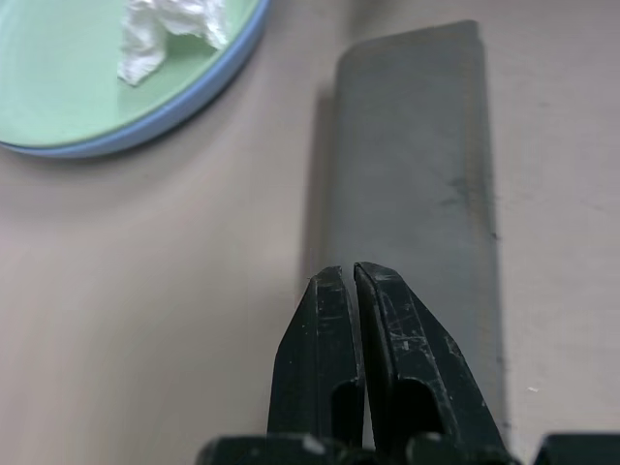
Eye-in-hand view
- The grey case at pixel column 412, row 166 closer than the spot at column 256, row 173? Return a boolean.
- True
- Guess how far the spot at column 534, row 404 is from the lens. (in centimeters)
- 12.3 centimeters.
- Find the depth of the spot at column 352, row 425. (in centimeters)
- 6.2 centimeters.
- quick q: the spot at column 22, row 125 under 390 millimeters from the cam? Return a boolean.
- True
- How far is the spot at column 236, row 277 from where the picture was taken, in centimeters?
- 15.8 centimeters.
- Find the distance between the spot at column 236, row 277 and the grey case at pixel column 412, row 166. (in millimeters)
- 83 millimeters.
